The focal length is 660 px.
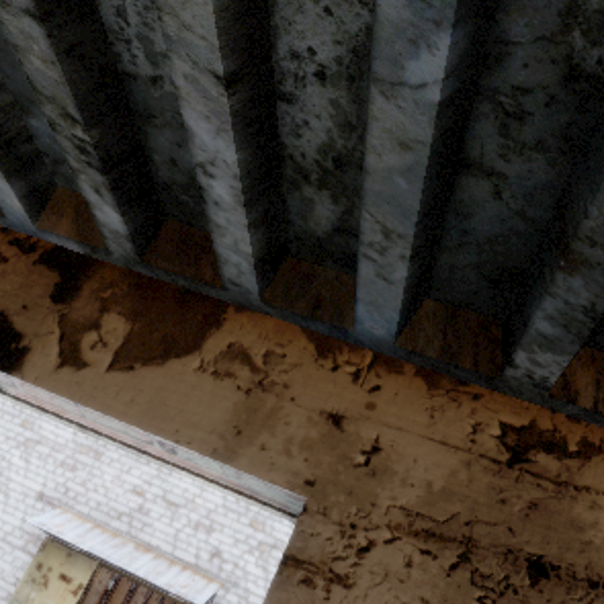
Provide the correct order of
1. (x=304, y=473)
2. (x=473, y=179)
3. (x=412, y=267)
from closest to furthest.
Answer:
(x=473, y=179), (x=412, y=267), (x=304, y=473)

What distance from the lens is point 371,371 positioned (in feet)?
7.87

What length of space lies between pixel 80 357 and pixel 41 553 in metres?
20.6

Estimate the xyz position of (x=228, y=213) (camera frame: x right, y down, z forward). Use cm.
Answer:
(-24, -27, 209)

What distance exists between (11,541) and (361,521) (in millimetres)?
21746

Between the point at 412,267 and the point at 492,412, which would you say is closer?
the point at 412,267

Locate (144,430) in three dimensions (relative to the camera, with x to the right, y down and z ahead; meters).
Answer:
(-0.57, 0.47, 2.29)

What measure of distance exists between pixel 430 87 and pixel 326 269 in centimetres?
107

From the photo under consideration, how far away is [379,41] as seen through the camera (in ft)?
4.56

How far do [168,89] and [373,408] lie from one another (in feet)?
4.12

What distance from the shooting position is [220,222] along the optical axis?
7.03 feet

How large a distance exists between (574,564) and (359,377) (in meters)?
0.89

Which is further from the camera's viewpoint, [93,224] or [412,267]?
[93,224]

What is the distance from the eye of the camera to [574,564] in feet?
6.66

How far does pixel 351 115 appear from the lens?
1800mm

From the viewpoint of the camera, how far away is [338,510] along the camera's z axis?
2.13m

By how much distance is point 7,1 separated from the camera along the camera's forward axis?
1.69 meters

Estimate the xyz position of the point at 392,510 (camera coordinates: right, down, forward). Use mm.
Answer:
(285, 684, 2126)

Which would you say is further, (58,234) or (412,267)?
(58,234)

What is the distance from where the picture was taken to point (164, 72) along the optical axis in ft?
6.33

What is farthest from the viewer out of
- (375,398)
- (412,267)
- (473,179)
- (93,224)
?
(93,224)

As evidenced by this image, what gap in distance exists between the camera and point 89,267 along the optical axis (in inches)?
106

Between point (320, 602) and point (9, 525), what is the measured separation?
71.9 ft
